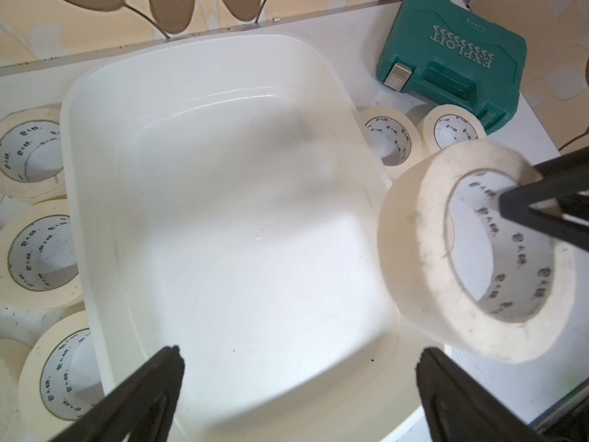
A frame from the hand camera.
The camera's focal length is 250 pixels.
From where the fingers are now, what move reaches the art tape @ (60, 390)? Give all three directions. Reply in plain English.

I'd say 0.257 meters to the left, 0.183 meters down and 0.096 meters forward.

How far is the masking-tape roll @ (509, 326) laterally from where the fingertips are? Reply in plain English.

From here, 0.111 meters to the right.

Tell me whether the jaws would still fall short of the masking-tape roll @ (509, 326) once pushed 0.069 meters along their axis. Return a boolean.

false

